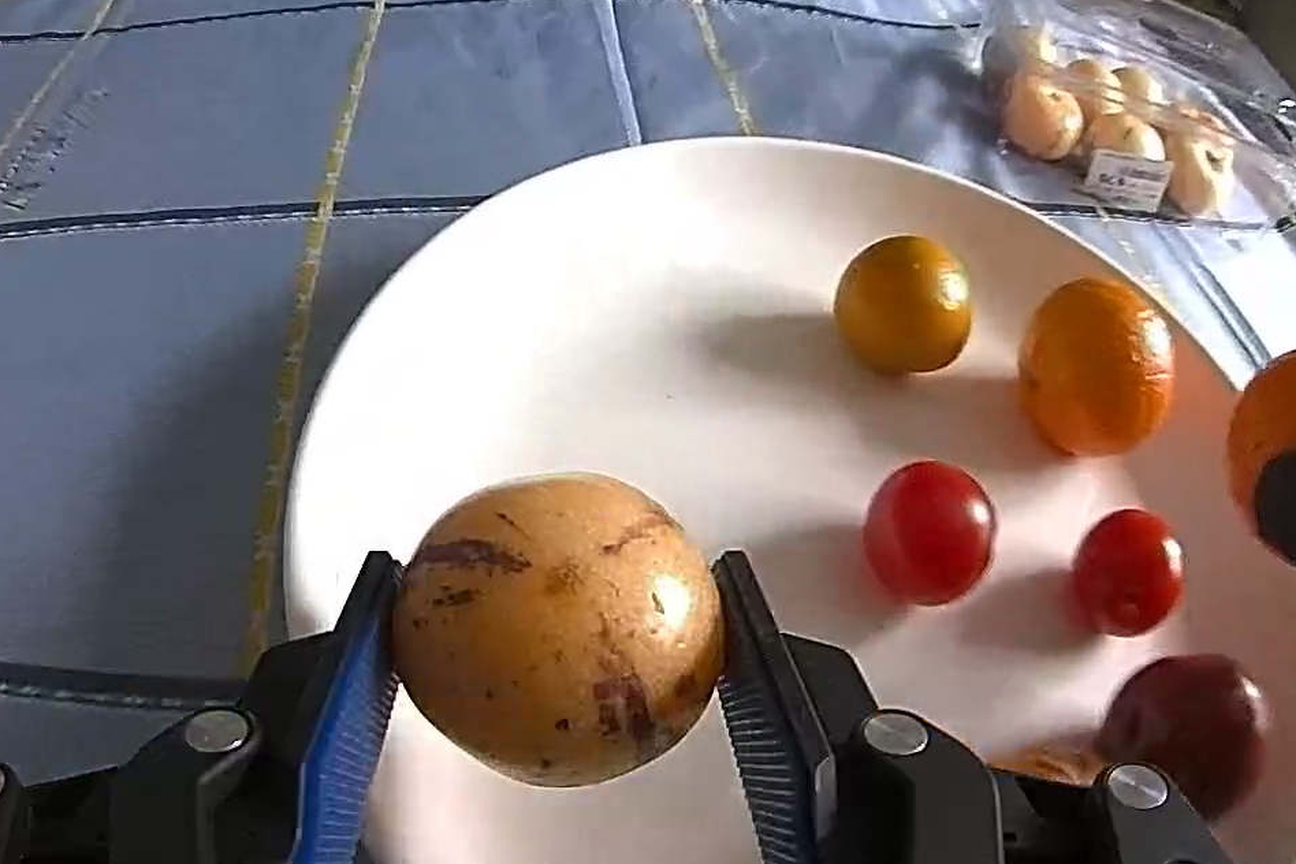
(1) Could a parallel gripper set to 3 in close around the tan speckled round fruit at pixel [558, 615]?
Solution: yep
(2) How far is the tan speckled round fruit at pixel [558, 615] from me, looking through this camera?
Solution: ~3.7 in
